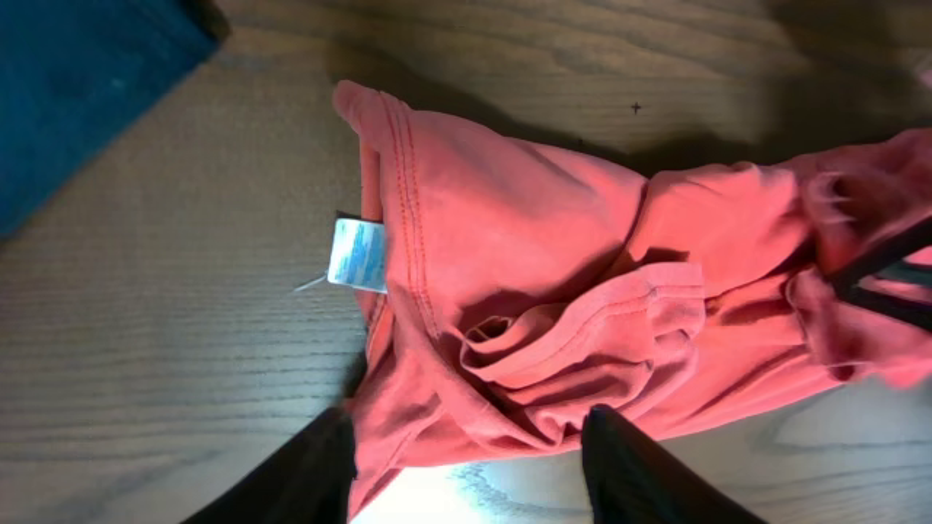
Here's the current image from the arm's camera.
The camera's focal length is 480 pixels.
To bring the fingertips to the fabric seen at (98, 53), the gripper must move 13 centimetres left, 7 centimetres up and 11 centimetres forward.
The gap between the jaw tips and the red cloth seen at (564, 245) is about 14 centimetres.
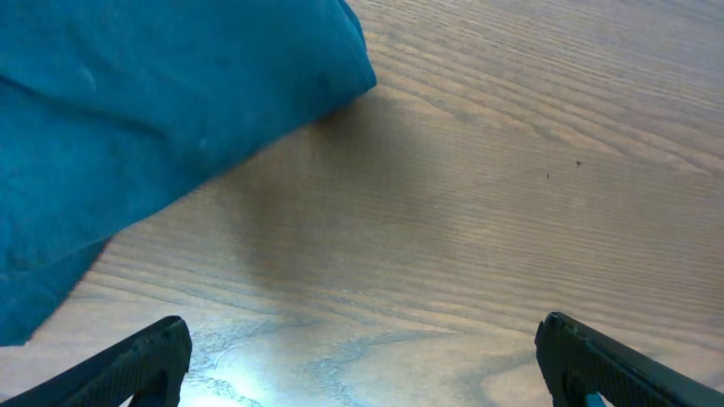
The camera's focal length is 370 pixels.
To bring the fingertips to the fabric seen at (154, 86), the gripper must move 12 centimetres left, 4 centimetres up and 14 centimetres forward.
